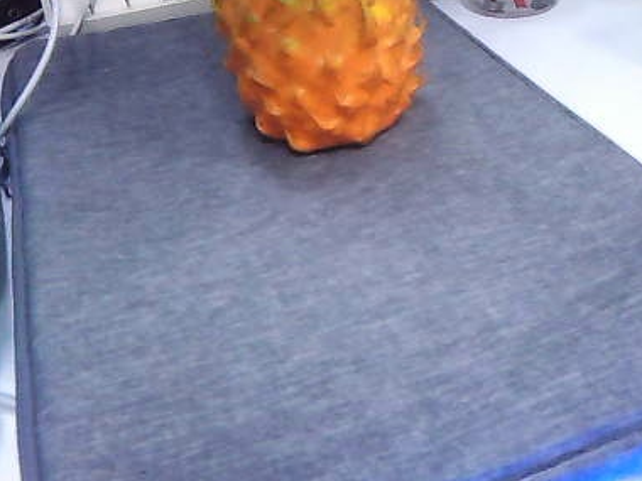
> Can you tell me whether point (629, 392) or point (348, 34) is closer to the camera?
point (629, 392)
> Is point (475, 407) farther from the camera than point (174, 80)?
no
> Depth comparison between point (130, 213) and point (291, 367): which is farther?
point (130, 213)
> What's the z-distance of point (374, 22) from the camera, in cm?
around 34.0 cm
